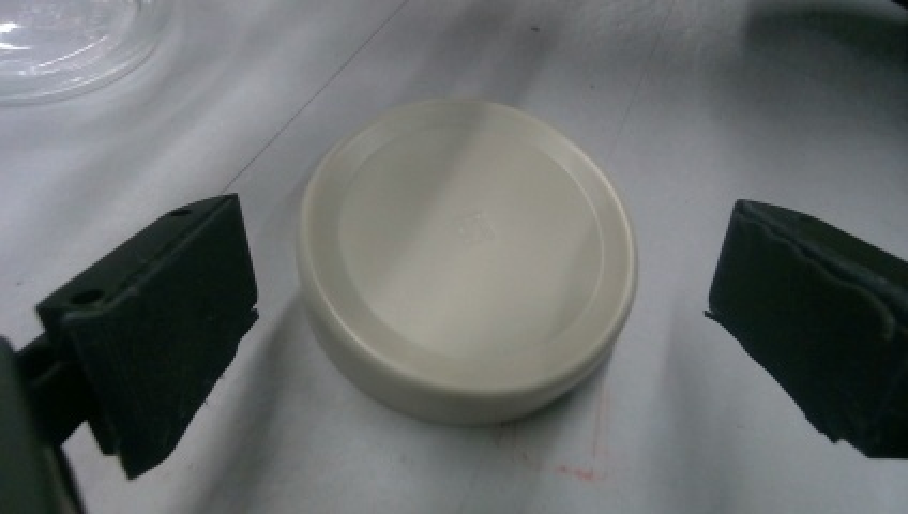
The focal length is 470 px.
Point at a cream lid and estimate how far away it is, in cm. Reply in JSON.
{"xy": [467, 251], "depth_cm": 10.7}
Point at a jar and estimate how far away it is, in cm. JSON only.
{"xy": [65, 41], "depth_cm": 14.1}
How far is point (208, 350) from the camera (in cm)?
7.0
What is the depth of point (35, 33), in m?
0.141
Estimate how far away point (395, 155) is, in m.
0.117
